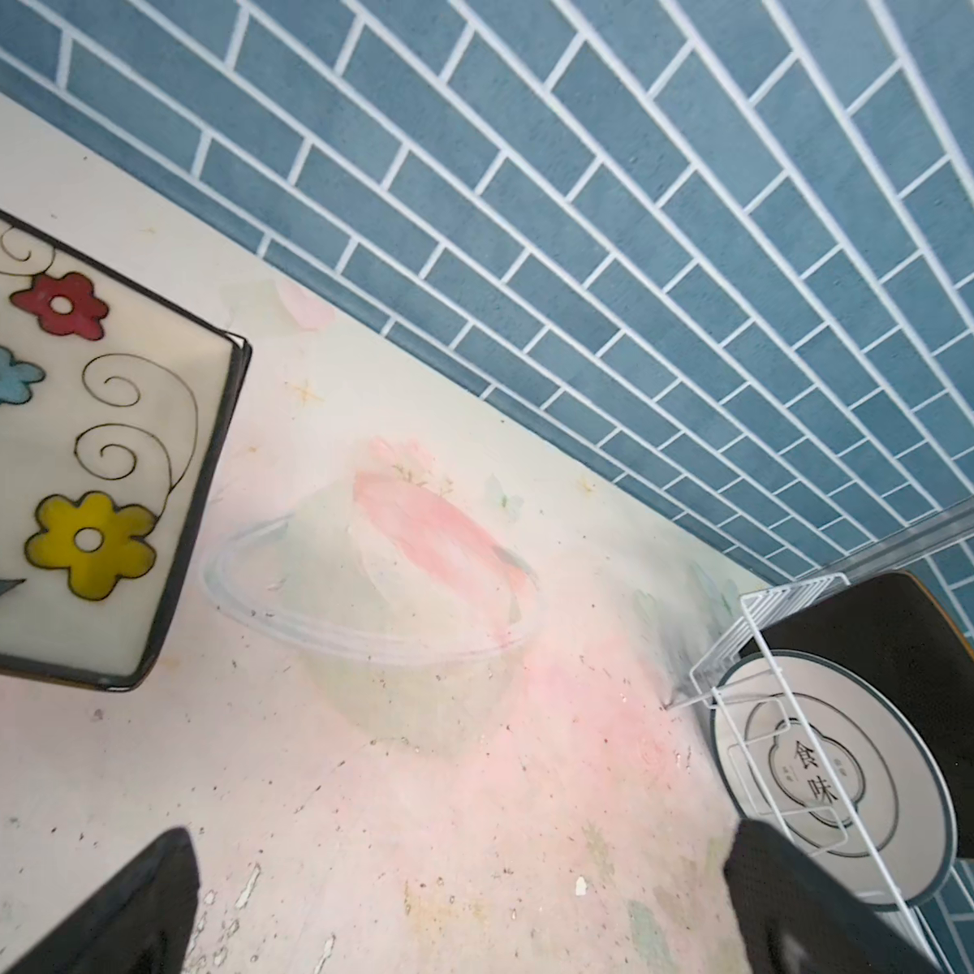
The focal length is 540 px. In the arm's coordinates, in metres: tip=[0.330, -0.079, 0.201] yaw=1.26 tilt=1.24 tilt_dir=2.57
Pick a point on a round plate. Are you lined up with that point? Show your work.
Round plate: pixel (891, 779)
Going straight down, the gripper lands at: (151, 946)
Gap right in the image ≈ 0.414 m
Gap up in the image ≈ 0.095 m
Image right, in the arm's axes = (cos(yaw), sin(yaw)) = (cos(1.26), sin(1.26)) = (0.306, 0.952)
Image up, in the arm's axes = (-sin(yaw), cos(yaw)) = (-0.952, 0.306)
Move = gap right × image right + gap up × image up = 0.414 × (0.306, 0.952) + 0.095 × (-0.952, 0.306) = (0.036, 0.423) m
New position = tip + move = (0.330, -0.079) + (0.036, 0.423) = (0.366, 0.344) m
Distance to move = √(0.036² + 0.423²) = 0.425 m
Lined up (within 0.02 m)? 0.425 ≥ 0.02, so no
